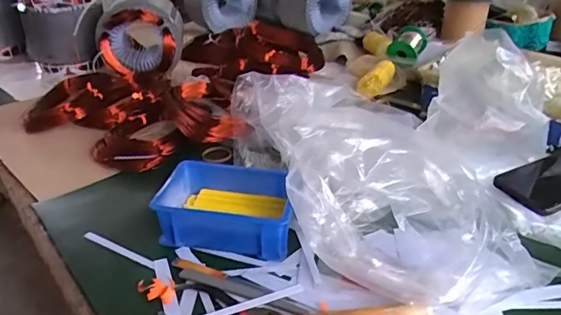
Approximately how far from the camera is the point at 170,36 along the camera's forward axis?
3.110 ft

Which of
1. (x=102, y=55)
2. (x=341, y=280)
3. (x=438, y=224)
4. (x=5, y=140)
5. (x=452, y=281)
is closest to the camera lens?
(x=452, y=281)

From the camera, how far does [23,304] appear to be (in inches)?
56.93

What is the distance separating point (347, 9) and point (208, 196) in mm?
871

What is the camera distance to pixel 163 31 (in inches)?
36.81

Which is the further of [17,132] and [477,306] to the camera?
[17,132]

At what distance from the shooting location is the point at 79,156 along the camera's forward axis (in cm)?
70.7

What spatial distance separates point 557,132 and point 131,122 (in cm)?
64.9

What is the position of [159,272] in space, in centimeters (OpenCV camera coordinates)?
(-12.4, 11.9, 48.3)

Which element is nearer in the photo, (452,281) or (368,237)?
(452,281)

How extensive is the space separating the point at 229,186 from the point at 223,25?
0.811 meters

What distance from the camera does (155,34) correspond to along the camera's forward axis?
4.741ft

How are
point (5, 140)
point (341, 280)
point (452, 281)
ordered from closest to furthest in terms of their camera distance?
1. point (452, 281)
2. point (341, 280)
3. point (5, 140)

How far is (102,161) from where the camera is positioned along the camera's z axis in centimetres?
66.4

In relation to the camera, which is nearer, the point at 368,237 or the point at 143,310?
the point at 143,310

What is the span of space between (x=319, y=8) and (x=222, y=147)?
2.103ft

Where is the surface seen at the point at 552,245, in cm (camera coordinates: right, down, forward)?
(29.4, 9.5, 50.8)

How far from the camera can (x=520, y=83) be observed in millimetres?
488

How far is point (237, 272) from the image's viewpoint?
18.98 inches

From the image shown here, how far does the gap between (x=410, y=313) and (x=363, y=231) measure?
0.140m

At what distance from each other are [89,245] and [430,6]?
0.888 metres

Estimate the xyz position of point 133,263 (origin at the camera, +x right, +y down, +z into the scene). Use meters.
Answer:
(-0.156, 0.112, 0.499)

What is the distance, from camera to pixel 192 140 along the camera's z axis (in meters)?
0.705
